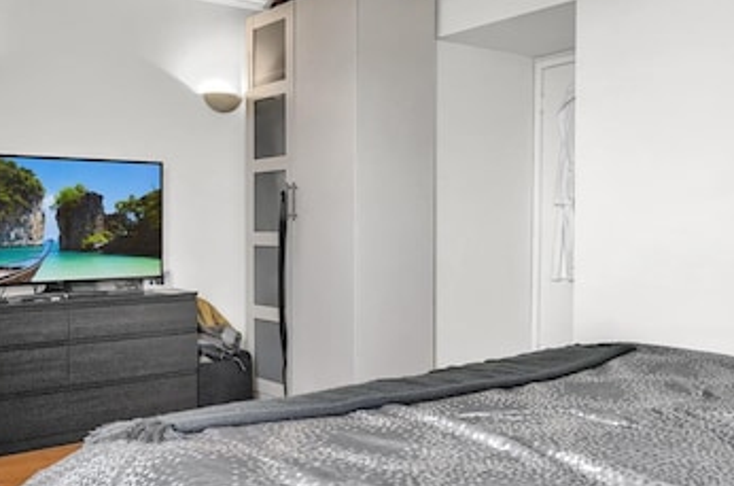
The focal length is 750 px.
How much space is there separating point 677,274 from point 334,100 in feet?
6.41

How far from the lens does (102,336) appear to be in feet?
12.6

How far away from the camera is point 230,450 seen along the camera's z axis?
4.45ft

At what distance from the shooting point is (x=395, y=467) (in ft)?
4.32

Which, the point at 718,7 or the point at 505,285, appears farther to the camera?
the point at 505,285

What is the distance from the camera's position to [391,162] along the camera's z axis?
420cm

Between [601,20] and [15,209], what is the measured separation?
3107mm

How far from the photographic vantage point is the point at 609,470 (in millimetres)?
1302

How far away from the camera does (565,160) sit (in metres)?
4.52

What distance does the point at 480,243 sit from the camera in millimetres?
4569

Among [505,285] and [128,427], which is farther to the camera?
[505,285]

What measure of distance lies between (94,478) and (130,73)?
3.50 metres

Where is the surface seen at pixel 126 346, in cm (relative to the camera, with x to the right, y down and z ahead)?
(-129, 56, 393)

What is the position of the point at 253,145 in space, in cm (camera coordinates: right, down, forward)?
(-74, -63, 479)

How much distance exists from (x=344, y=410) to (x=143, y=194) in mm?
3027

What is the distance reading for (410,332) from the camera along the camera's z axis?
14.2 feet

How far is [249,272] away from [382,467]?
142 inches

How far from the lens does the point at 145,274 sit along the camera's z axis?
4377 mm

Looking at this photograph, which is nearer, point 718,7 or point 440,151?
point 718,7

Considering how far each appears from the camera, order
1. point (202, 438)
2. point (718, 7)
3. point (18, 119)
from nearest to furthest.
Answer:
point (202, 438) → point (718, 7) → point (18, 119)

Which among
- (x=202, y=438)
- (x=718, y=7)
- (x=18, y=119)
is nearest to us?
(x=202, y=438)

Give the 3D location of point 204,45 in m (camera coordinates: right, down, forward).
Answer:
(-1.04, -1.26, 4.68)

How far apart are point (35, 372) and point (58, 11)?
79.1 inches
